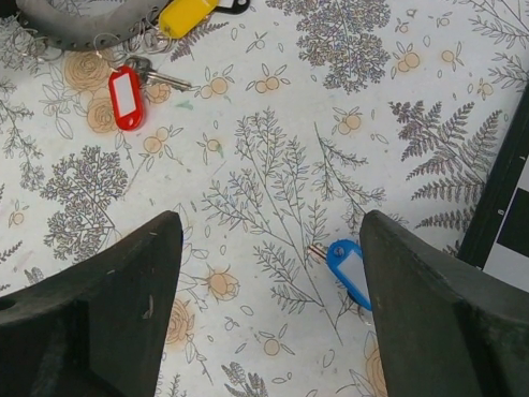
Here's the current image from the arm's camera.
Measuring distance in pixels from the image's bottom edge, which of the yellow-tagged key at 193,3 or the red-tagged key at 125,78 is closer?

the red-tagged key

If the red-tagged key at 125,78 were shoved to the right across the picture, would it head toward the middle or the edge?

the middle

